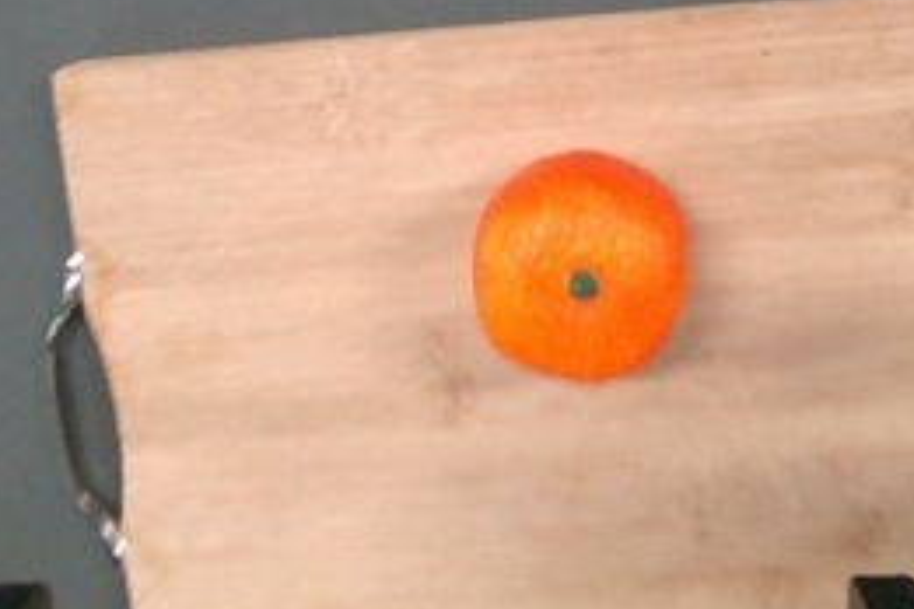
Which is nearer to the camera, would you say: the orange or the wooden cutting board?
I'd say the orange.
